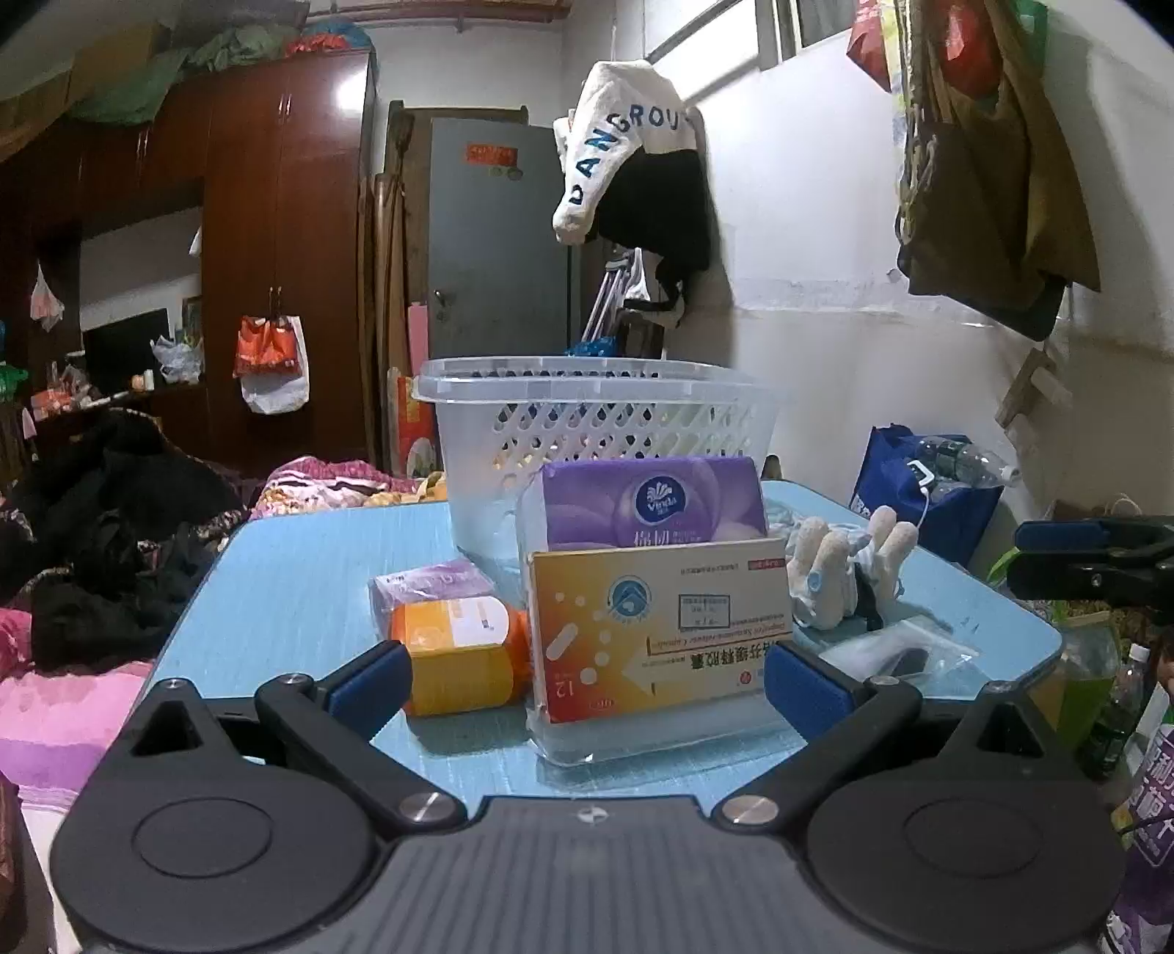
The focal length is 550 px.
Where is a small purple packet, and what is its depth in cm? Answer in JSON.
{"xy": [433, 584], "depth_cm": 27.4}
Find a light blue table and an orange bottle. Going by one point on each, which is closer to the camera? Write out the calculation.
Light blue table: pixel (293, 586), depth ≈ 33.2 cm
Orange bottle: pixel (459, 652), depth ≈ 22.3 cm
Depths: 22.3 < 33.2
Answer: orange bottle
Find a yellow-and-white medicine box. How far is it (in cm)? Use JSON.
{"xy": [660, 624], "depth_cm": 22.8}
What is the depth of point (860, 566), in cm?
31.6
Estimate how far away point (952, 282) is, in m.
0.528
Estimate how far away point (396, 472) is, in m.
2.524
